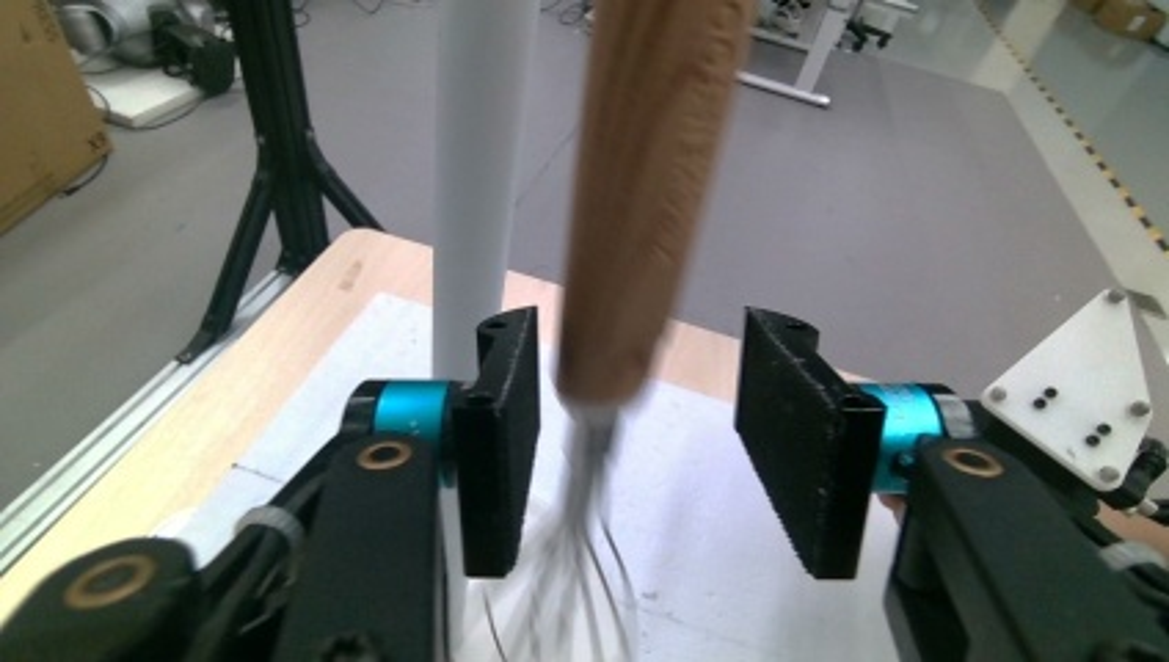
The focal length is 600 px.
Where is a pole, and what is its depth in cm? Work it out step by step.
Location: (475, 153)
Edge pixels: (436, 182), (513, 192)
Size in the image = sqrt((513 - 436)**2 + (192 - 182)**2) = 78 px
Real size ~ 1.7 cm
Distance = focal length * real size / size in the image = 600 * 1.7 / 78 = 13.1 cm
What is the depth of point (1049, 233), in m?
2.255
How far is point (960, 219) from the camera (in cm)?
219.1
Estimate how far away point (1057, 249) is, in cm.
217.3
